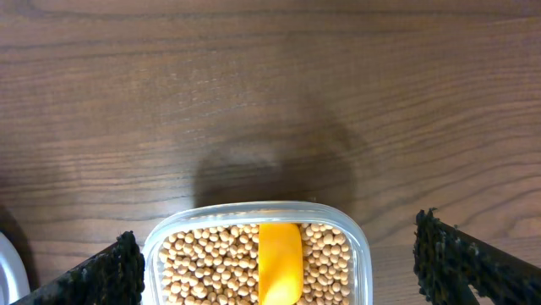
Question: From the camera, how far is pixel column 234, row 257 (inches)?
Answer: 7.9 inches

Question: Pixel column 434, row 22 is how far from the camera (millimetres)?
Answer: 228 millimetres

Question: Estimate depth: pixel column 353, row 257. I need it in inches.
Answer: 7.6 inches

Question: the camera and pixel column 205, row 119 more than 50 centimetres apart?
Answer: No

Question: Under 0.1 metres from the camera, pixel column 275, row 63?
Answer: No

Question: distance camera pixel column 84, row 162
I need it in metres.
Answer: 0.253 metres

